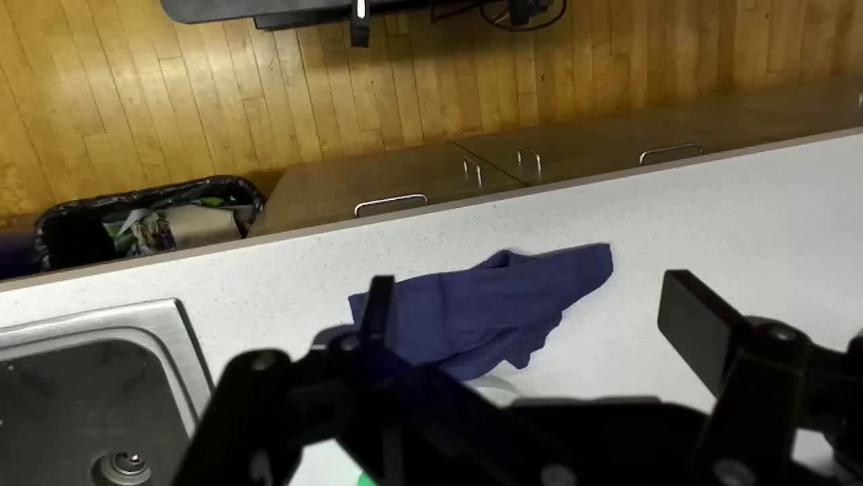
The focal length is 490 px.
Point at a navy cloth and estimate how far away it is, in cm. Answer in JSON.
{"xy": [477, 314], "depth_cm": 58.2}
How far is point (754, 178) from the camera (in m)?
0.65
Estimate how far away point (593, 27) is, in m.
1.40
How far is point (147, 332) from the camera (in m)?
0.57
